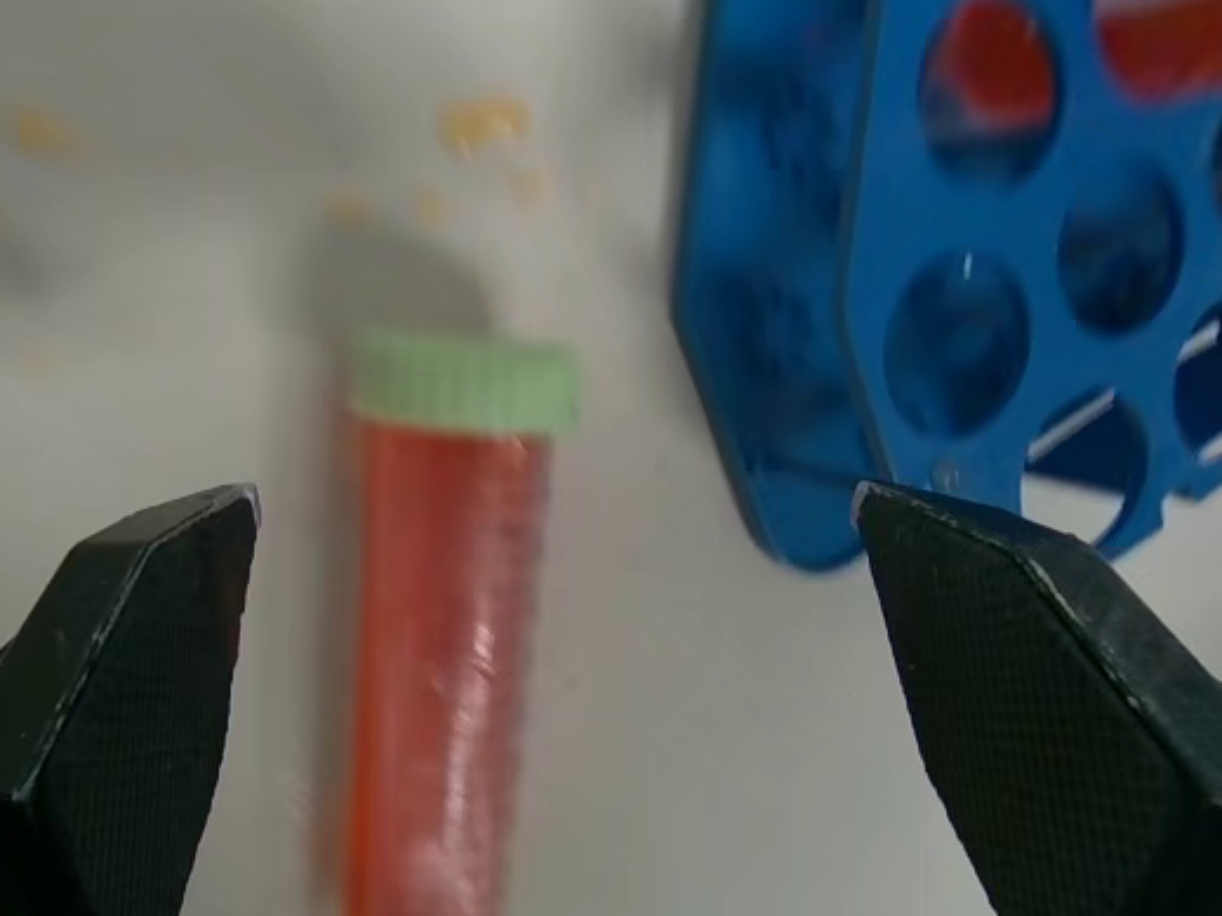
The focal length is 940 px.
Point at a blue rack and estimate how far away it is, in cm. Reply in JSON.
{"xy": [983, 363], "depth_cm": 15.2}
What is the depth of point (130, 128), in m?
0.132
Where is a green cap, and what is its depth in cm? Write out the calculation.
Position in the image: (455, 385)
Edge pixels: (351, 376), (577, 392)
Size in pixels = sqrt((577 - 351)^2 + (392 - 376)^2) = 227 px
Actual size: about 3.4 cm
Distance = focal length * actual size / size in pixels = 940 * 3.4 / 227 = 14.1 cm
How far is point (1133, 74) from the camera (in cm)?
14.3
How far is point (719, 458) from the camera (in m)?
0.180
